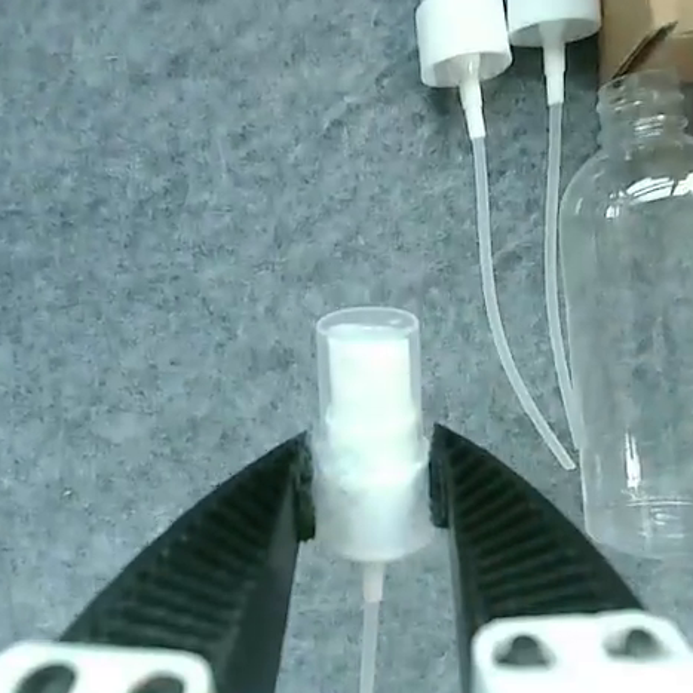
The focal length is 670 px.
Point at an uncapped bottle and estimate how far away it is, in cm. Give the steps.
Position in the image: (655, 312)
Endpoints: (639, 72), (683, 563)
Size in the image = sqrt((683 - 639)^2 + (563 - 72)^2) = 493 px
Physical size ≈ 12.9 cm
Distance = focal length * physical size / size in the image = 670 * 12.9 / 493 = 17.5 cm
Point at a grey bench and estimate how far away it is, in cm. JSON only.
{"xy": [110, 223], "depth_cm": 19.2}
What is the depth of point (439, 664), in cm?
19.5
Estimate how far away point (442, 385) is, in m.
0.187
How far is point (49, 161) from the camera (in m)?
0.192
